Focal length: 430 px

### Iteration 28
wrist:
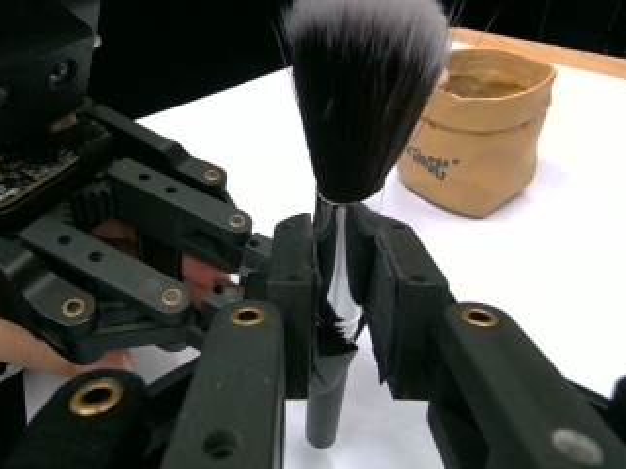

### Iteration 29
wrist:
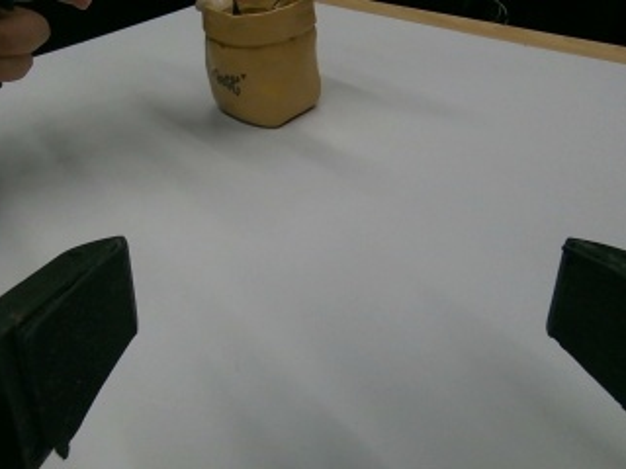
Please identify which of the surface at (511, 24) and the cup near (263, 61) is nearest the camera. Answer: The cup near (263, 61).
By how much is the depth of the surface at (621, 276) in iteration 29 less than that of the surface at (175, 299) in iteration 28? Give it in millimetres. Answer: 30mm.
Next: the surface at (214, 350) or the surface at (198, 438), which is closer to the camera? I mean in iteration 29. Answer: The surface at (198, 438).
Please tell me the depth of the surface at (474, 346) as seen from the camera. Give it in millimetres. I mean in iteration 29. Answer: 166mm.
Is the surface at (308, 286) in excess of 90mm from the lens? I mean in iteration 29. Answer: Yep.
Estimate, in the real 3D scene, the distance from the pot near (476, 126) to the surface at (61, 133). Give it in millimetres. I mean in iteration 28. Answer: 188mm.
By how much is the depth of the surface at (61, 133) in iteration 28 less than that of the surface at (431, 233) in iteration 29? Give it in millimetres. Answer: 80mm.
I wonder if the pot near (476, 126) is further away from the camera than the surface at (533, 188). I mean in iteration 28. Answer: Nope.
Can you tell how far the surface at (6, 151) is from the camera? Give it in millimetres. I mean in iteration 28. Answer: 123mm.
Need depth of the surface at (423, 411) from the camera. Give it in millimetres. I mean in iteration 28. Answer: 175mm.
